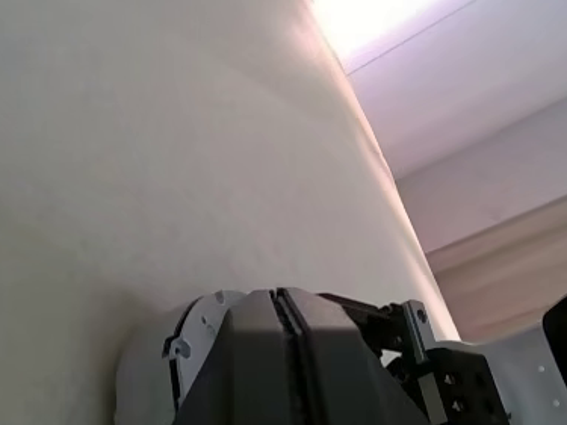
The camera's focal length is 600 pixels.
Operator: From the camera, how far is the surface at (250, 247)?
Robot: 34.3 centimeters
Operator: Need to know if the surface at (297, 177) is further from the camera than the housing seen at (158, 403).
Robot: yes
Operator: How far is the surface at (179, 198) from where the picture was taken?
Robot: 29.7 centimeters
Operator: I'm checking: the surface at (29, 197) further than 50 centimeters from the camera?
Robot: no
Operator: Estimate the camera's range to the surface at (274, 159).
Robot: 44.5 centimeters
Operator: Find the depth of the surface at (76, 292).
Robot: 20.2 centimeters
